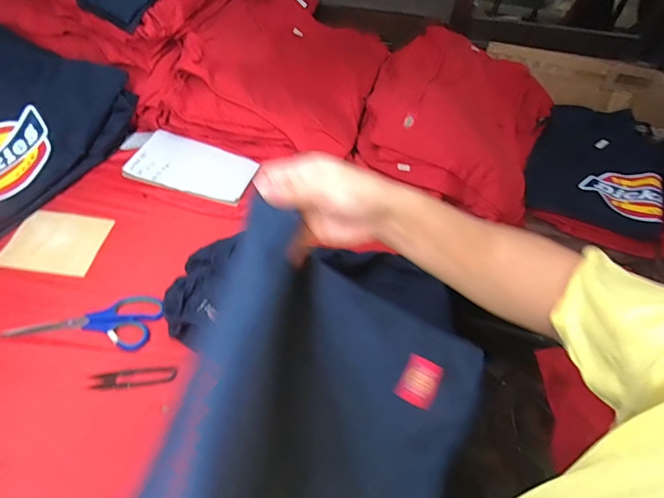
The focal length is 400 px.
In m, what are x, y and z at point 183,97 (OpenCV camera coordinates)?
(-0.268, -0.274, 0.707)

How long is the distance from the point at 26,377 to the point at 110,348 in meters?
0.089

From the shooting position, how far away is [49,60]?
66.3 centimetres

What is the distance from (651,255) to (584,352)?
638 millimetres

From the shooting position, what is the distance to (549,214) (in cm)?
82.1

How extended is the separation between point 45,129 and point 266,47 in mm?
487

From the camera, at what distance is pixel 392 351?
1.214 feet

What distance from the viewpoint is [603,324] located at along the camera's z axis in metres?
0.290

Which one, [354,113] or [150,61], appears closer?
[150,61]

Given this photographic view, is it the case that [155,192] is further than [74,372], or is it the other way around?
[155,192]

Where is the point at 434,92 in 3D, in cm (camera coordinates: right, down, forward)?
(21.8, -33.4, 84.6)

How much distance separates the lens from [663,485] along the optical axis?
0.662ft

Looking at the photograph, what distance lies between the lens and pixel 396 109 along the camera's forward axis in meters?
0.799

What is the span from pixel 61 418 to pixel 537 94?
117.8 cm

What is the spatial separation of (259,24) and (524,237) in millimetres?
819

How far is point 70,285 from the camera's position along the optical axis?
0.550m

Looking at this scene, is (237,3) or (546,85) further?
(546,85)

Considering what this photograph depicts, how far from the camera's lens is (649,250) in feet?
2.581

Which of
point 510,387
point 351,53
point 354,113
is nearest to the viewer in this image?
point 354,113

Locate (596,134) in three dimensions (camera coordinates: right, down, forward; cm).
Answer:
(60.0, -26.1, 90.6)

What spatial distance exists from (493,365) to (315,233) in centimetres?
132.1

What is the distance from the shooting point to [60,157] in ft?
2.065

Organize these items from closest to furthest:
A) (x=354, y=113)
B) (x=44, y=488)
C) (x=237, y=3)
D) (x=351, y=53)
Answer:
(x=44, y=488) < (x=354, y=113) < (x=237, y=3) < (x=351, y=53)
